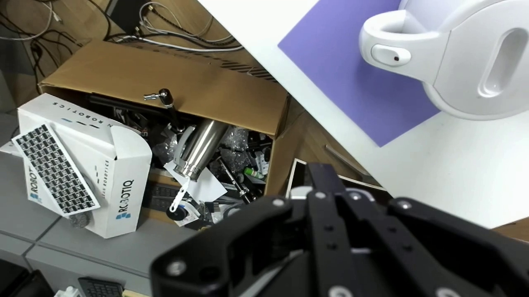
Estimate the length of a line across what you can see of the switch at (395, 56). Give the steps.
Physical span ~ 3.7 cm
Endpoints: (371, 53), (410, 59)
Span in the image = sqrt((410 - 371)**2 + (59 - 53)**2) = 39 px
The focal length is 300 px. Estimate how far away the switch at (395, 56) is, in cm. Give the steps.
Distance = focal length * physical span / span in the image = 300 * 3.7 / 39 = 28.5 cm
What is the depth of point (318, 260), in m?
0.081
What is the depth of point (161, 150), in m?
1.083
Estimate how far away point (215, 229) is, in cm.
10.2
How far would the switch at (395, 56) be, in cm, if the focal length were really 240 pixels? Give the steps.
Distance = focal length * physical span / span in the image = 240 * 3.7 / 39 = 22.8 cm
